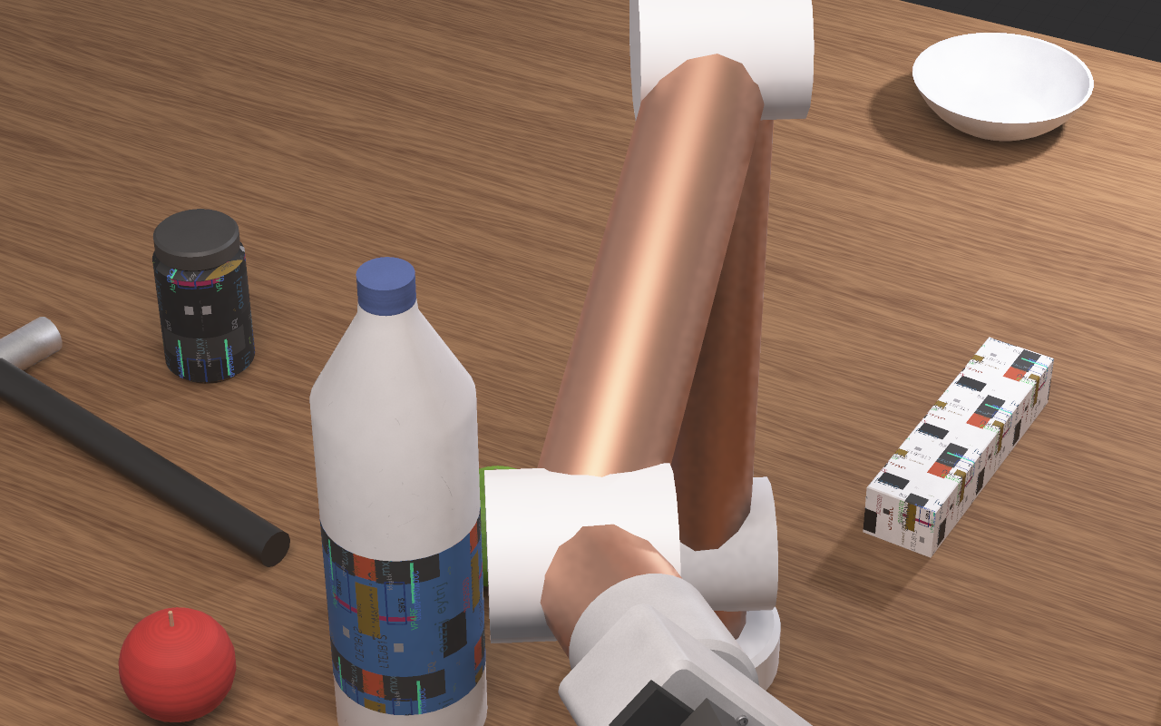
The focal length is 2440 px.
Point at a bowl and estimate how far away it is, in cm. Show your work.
Position in the image: (1001, 84)
Edge pixels: (917, 87), (1092, 87)
Size in pixels = 1092 - 917 = 175 px
Physical size ≈ 13.8 cm
Depth = focal length · physical size / size in pixels = 2440 · 13.8 / 175 = 192.4 cm
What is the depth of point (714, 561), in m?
1.372
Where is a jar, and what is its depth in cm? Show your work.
Position in the image: (203, 296)
Edge pixels: (192, 210), (214, 382)
Size in pixels = √((214 - 192)² + (382 - 210)²) = 173 px
Physical size ≈ 11.9 cm
Depth = focal length · physical size / size in pixels = 2440 · 11.9 / 173 = 167.8 cm
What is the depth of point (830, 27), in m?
2.084
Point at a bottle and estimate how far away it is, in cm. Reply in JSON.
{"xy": [400, 515], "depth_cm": 128.4}
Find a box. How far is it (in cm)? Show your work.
Position in the image: (957, 446)
Edge pixels: (923, 418), (994, 472)
Size in pixels = √((994 - 923)² + (472 - 418)²) = 89 px
Physical size ≈ 5.8 cm
Depth = focal length · physical size / size in pixels = 2440 · 5.8 / 89 = 159.0 cm
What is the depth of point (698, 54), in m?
1.161
